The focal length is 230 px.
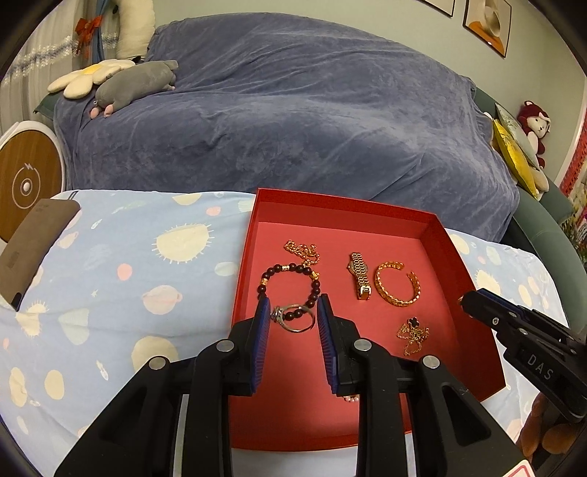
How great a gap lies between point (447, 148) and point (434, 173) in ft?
0.665

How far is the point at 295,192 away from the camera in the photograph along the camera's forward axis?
0.813 feet

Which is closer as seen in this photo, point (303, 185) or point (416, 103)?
point (303, 185)

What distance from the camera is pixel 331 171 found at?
0.678 metres

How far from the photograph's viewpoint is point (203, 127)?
23.61 inches

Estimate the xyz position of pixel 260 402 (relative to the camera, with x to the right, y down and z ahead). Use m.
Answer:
(-0.026, 0.119, 0.143)

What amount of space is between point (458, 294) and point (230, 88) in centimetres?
105.9

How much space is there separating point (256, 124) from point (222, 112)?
0.134 m

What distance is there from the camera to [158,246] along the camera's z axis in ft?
0.734

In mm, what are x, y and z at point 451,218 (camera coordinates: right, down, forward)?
(624, -111, 744)

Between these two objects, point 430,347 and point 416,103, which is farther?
point 416,103

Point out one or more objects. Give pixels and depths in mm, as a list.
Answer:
- red tray (454, 287): 219 mm

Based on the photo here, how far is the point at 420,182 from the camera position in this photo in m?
0.692

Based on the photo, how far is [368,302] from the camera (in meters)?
0.220

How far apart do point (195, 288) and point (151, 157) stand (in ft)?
2.226

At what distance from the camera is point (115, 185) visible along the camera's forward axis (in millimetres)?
662

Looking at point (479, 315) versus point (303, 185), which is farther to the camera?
point (303, 185)

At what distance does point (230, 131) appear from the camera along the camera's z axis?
61.1cm
